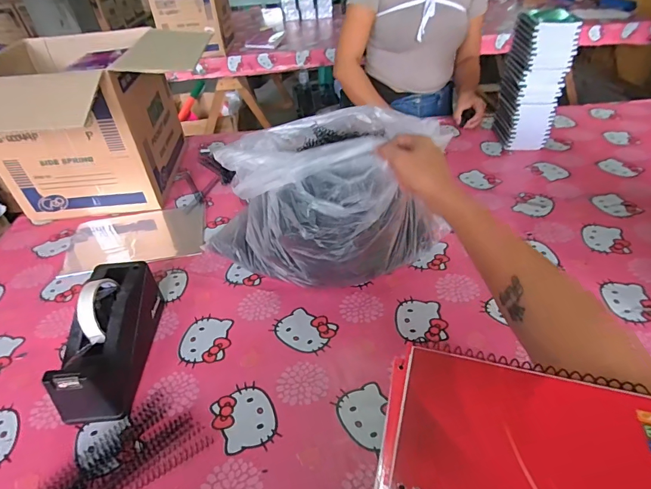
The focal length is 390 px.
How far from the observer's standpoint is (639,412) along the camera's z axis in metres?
0.19

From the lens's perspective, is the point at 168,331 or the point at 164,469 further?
the point at 168,331

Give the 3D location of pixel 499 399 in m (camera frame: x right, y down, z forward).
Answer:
(0.088, 0.079, 0.198)

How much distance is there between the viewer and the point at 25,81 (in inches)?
31.06

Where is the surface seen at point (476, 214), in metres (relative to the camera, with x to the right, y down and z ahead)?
(0.155, -0.031, 0.401)

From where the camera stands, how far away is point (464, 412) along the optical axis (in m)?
0.20

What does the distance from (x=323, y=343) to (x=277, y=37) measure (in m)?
2.23

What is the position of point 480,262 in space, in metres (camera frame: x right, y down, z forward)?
(0.160, 0.018, 0.403)

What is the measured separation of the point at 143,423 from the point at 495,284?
0.45 meters

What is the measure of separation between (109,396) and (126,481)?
0.315 feet

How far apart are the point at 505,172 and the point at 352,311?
1.794 ft

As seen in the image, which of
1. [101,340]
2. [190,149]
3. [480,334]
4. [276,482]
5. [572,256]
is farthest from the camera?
[190,149]

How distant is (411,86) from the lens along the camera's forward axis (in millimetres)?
1192

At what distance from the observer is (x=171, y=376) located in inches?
21.18

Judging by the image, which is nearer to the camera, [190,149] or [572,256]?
[572,256]

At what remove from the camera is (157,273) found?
0.71m

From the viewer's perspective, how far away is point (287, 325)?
594 millimetres

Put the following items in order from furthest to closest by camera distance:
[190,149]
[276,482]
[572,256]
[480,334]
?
[190,149]
[572,256]
[480,334]
[276,482]

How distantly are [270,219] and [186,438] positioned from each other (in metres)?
0.32

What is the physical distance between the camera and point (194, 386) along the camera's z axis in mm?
526

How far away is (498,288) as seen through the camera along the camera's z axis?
38.7 centimetres

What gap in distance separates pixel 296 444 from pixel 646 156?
1048mm

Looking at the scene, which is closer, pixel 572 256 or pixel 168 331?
pixel 168 331
